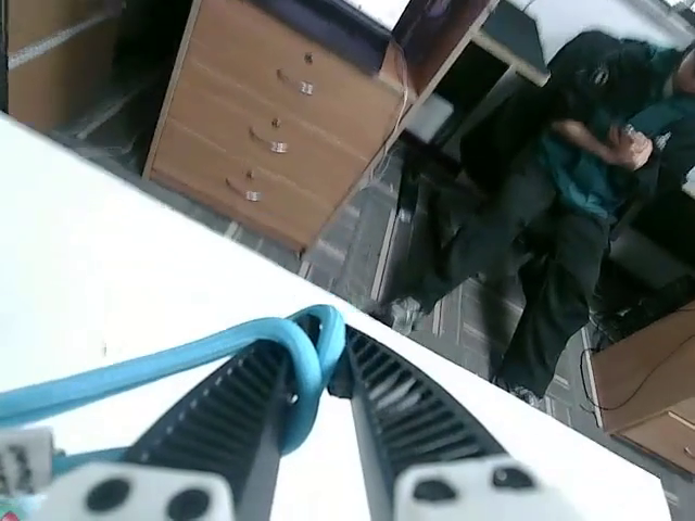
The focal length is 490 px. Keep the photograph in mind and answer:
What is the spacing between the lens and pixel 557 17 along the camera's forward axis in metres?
1.998

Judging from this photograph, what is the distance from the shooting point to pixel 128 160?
1.597 metres

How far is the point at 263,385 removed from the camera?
0.345 feet

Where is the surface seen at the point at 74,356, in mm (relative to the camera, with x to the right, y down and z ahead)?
(-193, 65, 335)

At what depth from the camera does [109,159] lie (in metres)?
1.561

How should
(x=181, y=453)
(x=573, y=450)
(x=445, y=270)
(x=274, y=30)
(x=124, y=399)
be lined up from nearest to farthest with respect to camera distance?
1. (x=181, y=453)
2. (x=124, y=399)
3. (x=573, y=450)
4. (x=274, y=30)
5. (x=445, y=270)

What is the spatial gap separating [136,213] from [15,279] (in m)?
0.111

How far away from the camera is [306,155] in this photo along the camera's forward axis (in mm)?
1477

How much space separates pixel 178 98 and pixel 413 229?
115.3 centimetres

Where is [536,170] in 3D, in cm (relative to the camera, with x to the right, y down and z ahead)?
(58.7, -29.4, 160.3)

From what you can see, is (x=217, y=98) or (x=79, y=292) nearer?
(x=79, y=292)

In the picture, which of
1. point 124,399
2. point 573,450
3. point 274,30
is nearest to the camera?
point 124,399

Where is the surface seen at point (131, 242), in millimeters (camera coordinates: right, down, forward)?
(-189, -15, 412)

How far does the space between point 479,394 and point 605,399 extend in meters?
1.901

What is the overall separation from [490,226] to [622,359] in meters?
1.001

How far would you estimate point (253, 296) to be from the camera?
43.9 centimetres

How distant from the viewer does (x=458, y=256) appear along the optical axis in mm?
1683

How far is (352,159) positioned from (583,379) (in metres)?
1.478

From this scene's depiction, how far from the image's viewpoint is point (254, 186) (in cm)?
156.1

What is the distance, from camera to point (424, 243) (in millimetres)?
2166

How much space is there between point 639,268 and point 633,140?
4.424ft

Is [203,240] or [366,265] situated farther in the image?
[366,265]

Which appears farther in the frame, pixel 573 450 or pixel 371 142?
pixel 371 142
